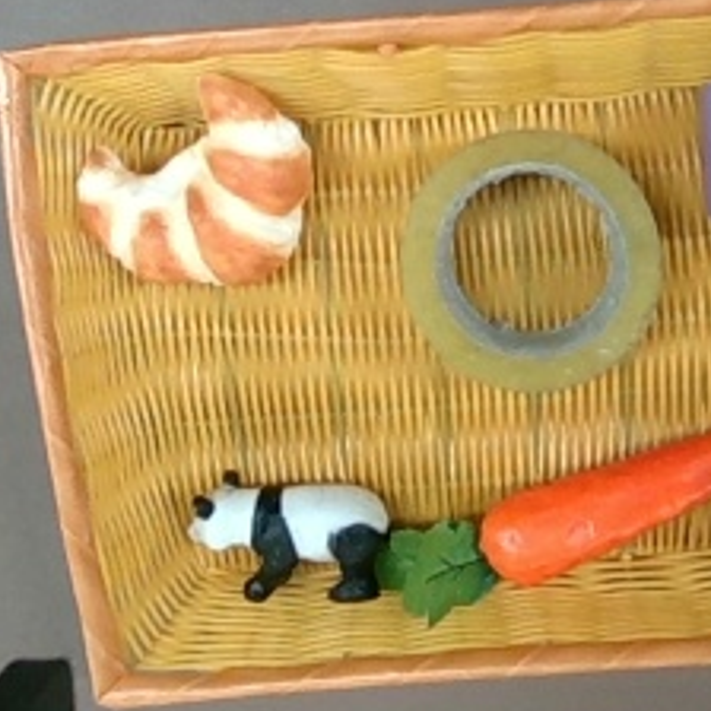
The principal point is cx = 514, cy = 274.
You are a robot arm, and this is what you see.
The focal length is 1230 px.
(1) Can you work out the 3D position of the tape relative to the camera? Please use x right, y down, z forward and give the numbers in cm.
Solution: (-0.9, 3.4, 52.7)
